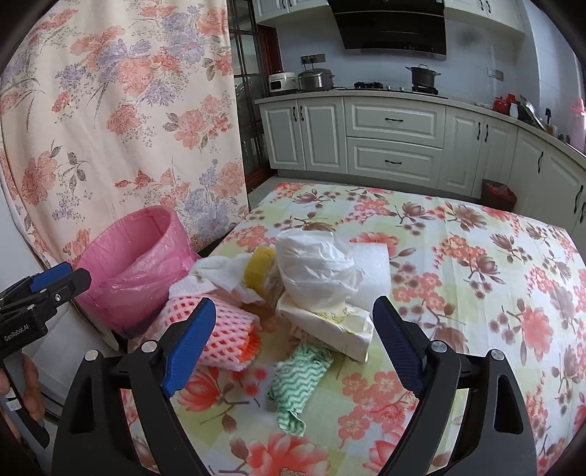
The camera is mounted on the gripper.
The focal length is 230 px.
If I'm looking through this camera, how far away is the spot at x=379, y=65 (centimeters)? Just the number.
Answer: 143
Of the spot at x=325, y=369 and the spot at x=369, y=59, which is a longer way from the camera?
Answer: spot at x=369, y=59
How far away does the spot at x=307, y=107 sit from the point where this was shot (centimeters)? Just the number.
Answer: 155
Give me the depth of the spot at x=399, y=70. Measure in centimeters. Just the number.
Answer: 136
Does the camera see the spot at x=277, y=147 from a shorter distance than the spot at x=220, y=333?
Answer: no
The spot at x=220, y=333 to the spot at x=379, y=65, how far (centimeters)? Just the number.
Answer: 221
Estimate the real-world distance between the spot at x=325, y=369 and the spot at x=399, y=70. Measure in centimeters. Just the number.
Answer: 217
